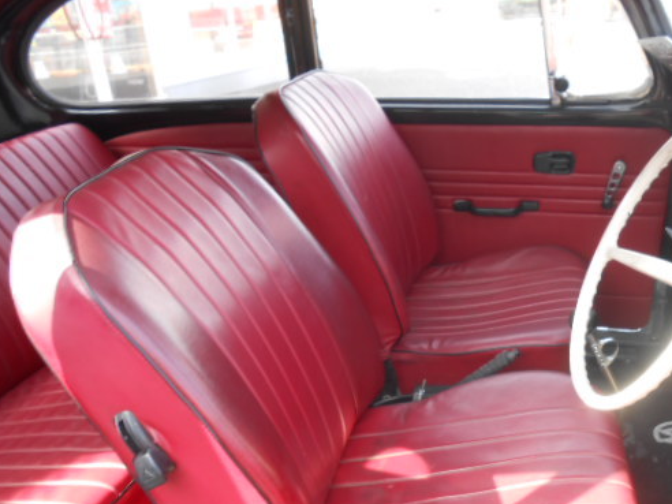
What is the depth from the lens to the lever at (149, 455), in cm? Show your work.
Opposite edges: (125, 410), (162, 485)
True span across the line of sight ≈ 8.6 cm
Span in pixels = √((162 - 125)² + (485 - 410)²) = 84 px
Focal length ≈ 660 px
Depth = focal length × true span / span in pixels = 660 × 8.6 / 84 = 67.6 cm
